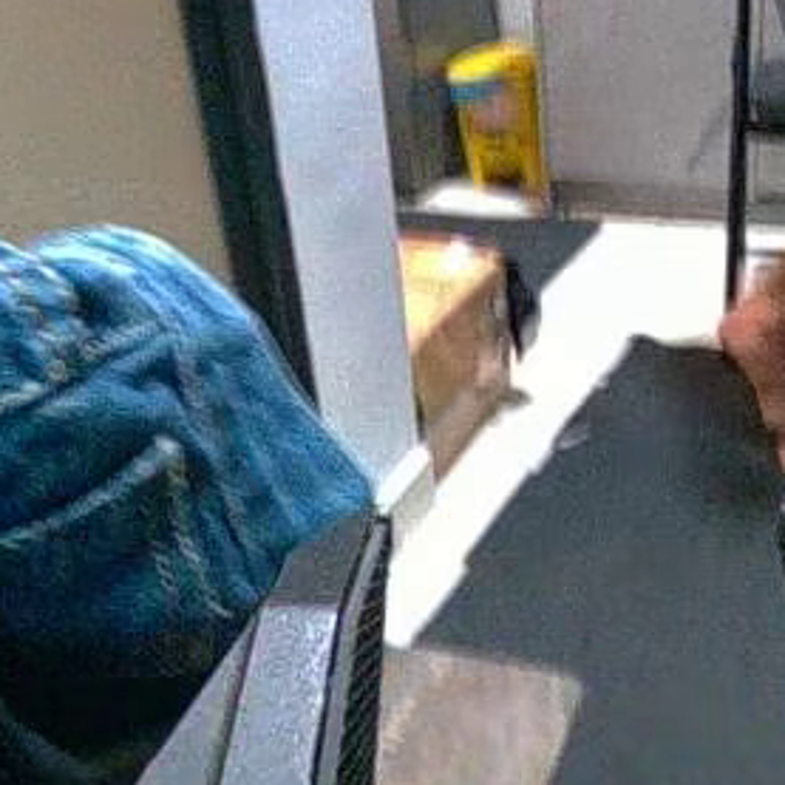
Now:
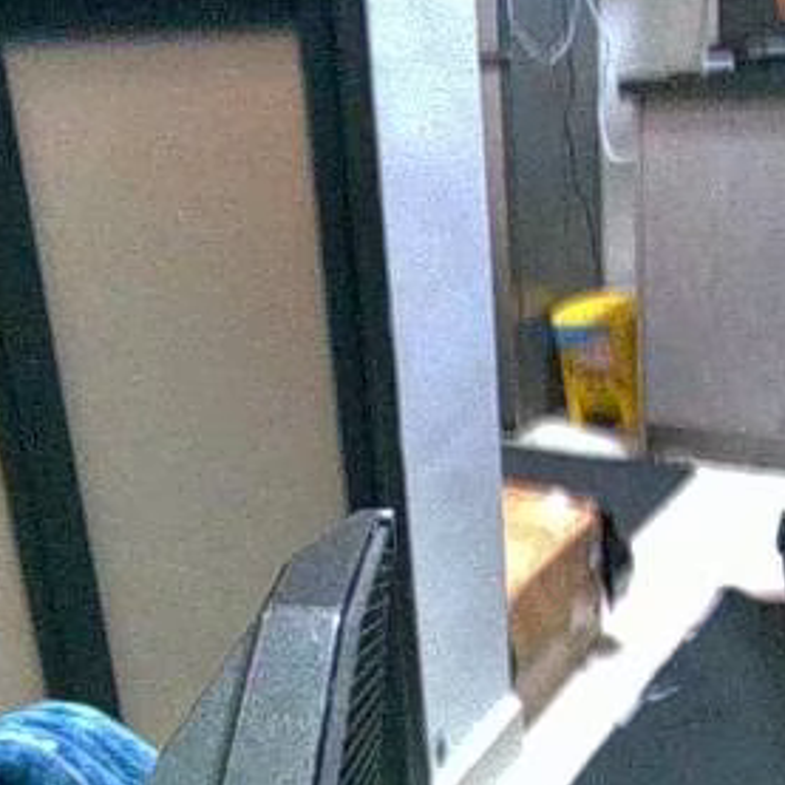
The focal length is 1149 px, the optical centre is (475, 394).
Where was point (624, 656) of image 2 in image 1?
[535, 407]
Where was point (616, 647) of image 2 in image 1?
[526, 399]
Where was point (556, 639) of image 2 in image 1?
[464, 390]
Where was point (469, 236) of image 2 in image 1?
out of view
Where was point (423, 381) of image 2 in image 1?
[300, 104]
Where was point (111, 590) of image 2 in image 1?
out of view
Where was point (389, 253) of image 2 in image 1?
out of view
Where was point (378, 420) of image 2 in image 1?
[252, 146]
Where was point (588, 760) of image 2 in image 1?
[500, 507]
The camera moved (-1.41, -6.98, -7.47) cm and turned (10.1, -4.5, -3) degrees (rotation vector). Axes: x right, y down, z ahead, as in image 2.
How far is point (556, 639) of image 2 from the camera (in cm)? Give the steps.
Same point in image 1: (464, 390)
Lens distortion: small
Corrected for the turn = (464, 390) rotated by (-10.1, 4.5, 3) degrees = (550, 597)
Shift in y = 597 − 639 = -42 px
Pixels from centre = 597 − 394 = 203 px
Depth = (focal length × move down − pixels from centre × move ahead) ÷ shift = (1149 × (-6.98) − 203 × (-7.47)) ÷ (-42) = (-8020.02 − (-1516.41)) ÷ (-42) = -6503.61 ÷ (-42) = 154.8 cm
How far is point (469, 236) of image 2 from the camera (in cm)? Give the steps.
Same point in image 1: out of view, so can't triangulate
Estimated depth ≈ 122.3 cm
